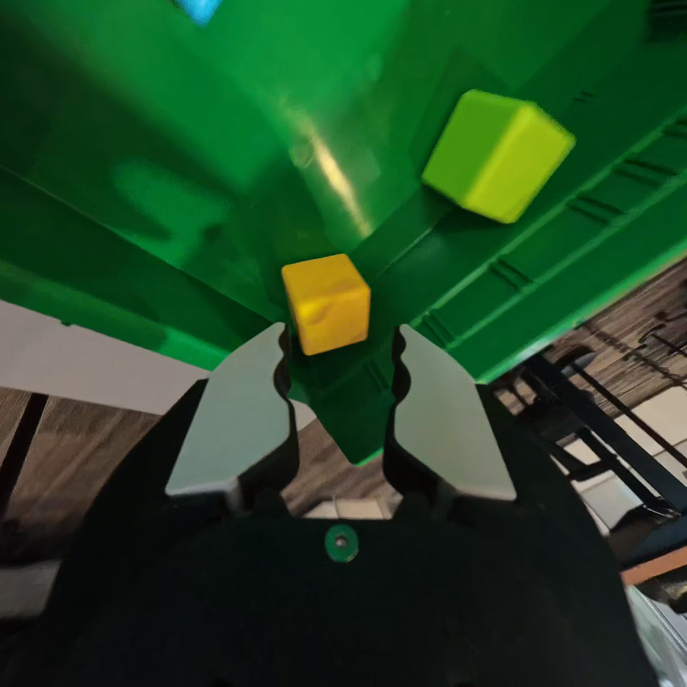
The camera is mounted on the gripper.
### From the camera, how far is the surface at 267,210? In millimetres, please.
Close to 150 millimetres.

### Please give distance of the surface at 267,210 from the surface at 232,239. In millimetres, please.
I get 25 millimetres.

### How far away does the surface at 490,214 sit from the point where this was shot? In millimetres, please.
It's about 146 millimetres away.

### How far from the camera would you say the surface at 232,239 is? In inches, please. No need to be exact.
Close to 6 inches.

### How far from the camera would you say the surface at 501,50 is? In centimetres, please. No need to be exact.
14 centimetres, roughly.

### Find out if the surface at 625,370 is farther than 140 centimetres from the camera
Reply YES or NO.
YES

